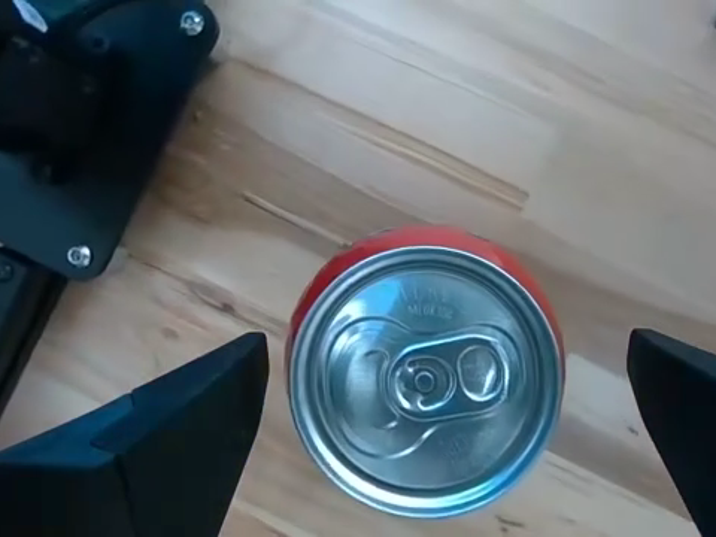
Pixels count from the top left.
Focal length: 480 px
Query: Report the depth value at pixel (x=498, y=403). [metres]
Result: 0.107
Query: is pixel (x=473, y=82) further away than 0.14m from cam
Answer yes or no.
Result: Yes
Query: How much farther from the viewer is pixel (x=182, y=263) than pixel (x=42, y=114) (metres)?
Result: 0.060
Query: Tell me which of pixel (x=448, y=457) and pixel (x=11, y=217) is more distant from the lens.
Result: pixel (x=11, y=217)
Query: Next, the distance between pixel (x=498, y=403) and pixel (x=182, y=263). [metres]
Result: 0.171
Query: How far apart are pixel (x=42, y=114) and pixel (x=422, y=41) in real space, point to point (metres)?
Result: 0.152
